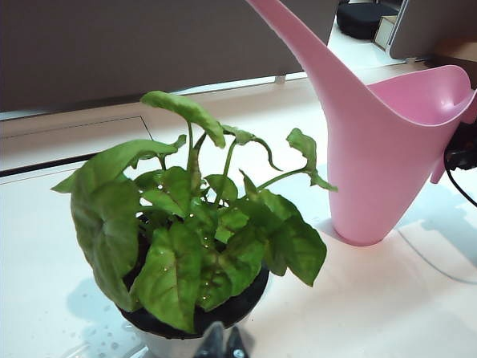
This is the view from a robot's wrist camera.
Whether the plant @ [211, 245] is to the gripper's right.
=> Nope
How far does the plant @ [211, 245] lie from the point of view of this shot?
=> ~0.228 meters
